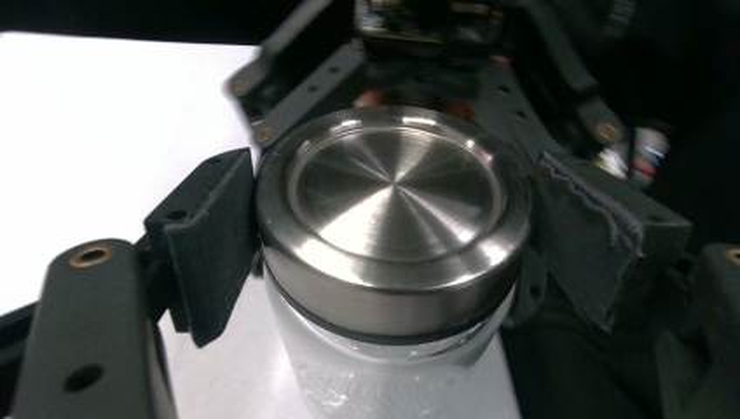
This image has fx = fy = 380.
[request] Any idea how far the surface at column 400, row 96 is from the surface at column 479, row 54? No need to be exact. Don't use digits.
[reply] three centimetres
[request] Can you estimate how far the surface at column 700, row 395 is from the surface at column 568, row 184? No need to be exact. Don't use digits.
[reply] five centimetres
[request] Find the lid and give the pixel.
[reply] column 393, row 191
